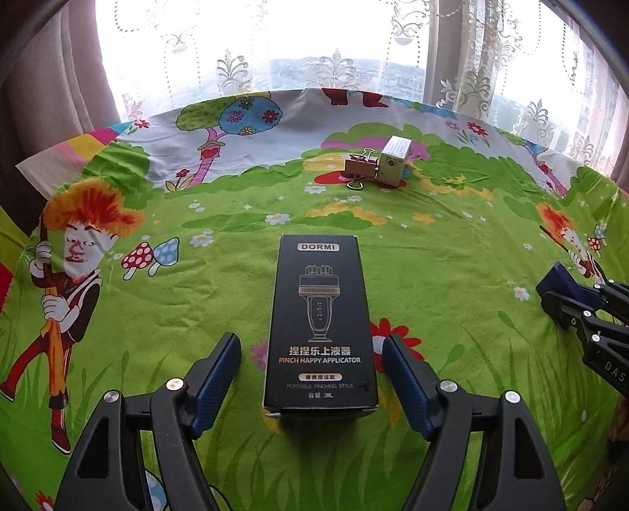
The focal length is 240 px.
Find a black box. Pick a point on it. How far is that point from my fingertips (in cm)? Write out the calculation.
Where the fingertips would meet: pixel (309, 333), depth ≈ 13.1 cm
Black box: pixel (319, 368), depth ≈ 8.3 cm
Ahead = object depth - fingertip depth = 8.3 - 13.1 = -4.8 cm
Right of the fingertips ≈ 0.4 cm
Down from the fingertips ≈ 0.1 cm
Distance = √(ahead² + right² + down²) = √((-4.8)² + 0.4² + 0.1²) = 4.8 cm
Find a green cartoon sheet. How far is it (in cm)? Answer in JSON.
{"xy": [162, 238], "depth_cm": 18.6}
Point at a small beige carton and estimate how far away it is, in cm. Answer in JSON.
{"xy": [396, 151], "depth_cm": 21.1}
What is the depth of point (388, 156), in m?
0.205
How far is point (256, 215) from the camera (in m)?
0.198
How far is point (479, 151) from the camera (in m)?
0.283
